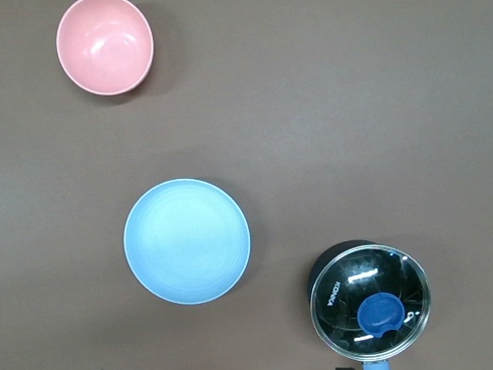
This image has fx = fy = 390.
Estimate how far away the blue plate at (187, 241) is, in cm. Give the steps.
Physical size: about 20.0 cm
Opposite edges: (124, 242), (250, 242)
Size in the image = 250 - 124 = 126 px
Depth = focal length * physical size / size in the image = 390 * 20.0 / 126 = 61.9 cm
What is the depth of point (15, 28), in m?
0.584
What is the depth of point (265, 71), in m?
0.585
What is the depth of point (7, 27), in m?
0.584
